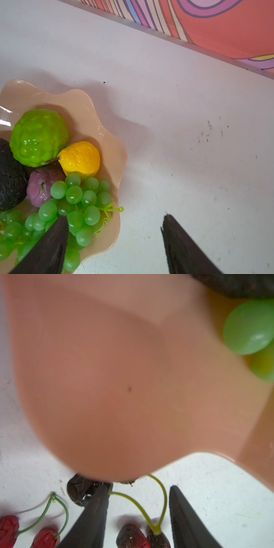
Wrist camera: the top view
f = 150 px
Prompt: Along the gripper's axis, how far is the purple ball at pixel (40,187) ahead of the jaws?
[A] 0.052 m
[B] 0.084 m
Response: B

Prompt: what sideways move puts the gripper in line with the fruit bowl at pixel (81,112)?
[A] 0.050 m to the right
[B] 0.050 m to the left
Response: B

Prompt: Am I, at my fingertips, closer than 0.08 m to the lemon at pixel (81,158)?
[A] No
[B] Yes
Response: A

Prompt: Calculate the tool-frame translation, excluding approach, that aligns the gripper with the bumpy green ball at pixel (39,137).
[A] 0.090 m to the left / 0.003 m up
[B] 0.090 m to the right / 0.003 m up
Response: A

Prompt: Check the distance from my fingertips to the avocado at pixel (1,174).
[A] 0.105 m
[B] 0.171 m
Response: B

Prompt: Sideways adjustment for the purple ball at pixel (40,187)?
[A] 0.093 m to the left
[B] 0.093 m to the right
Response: A

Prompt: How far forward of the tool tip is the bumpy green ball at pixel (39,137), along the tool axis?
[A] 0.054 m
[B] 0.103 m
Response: B

